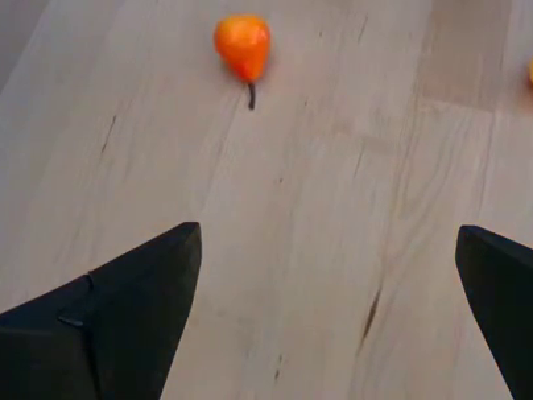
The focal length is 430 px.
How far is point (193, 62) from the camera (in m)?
0.254
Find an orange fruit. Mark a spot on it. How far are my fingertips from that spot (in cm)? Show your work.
Where the fingertips would meet: pixel (326, 243), depth ≈ 11.0 cm
Orange fruit: pixel (242, 46), depth ≈ 22.9 cm
Forward = object depth − fingertip depth = 22.9 − 11.0 = 11.9 cm
Right of the fingertips ≈ -3.4 cm
Down from the fingertips ≈ -8.4 cm
Straight-line distance = √(forward² + right² + down²) = √(11.9² + (-3.4)² + (-8.4)²) = 15.0 cm
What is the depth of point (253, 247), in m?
0.221
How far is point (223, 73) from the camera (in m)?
0.251
